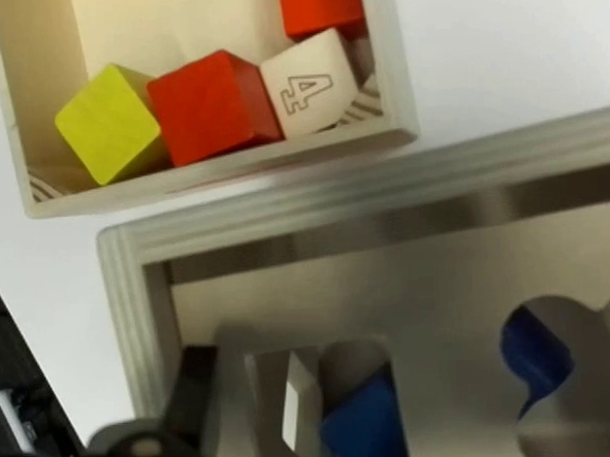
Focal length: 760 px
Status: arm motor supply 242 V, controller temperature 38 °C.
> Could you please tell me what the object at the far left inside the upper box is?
A yellow block
> Please report the distance between the lens and the point at (95,357).
Roughly 32.7 cm.
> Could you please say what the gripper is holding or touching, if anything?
The gripper does not appear to be holding anything.
> Please compare the point at (147,438) and the point at (584,190) and say which is nearer to the camera.
The point at (147,438).
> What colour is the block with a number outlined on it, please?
Pale natural wood
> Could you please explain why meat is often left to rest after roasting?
Resting lets the juices settle back through the meat, so less is lost when it is carved.
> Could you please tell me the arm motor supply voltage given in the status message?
242 V
> Estimate how far from the lens the point near (451,327) is.
Roughly 15.8 cm.
> Looking at this photo, what's the depth of the point at (583,105)?
Roughly 27.2 cm.
